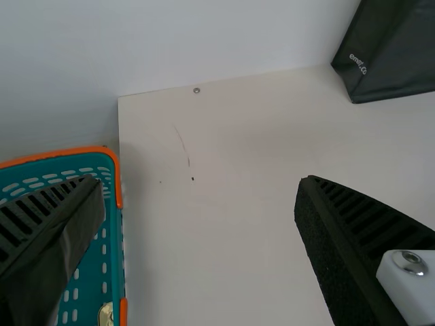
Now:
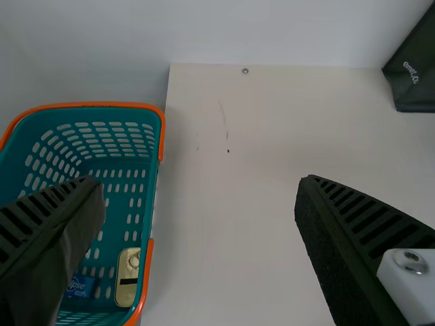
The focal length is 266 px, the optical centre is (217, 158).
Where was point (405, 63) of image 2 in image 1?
[351, 55]
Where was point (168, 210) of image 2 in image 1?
[140, 257]
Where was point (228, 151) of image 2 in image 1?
[193, 178]
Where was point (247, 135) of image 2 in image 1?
[210, 157]
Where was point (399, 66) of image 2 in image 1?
[346, 58]
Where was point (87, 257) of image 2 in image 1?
[65, 321]
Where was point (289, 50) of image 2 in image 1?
[236, 62]
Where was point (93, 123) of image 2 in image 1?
[43, 176]
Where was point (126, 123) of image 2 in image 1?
[80, 170]
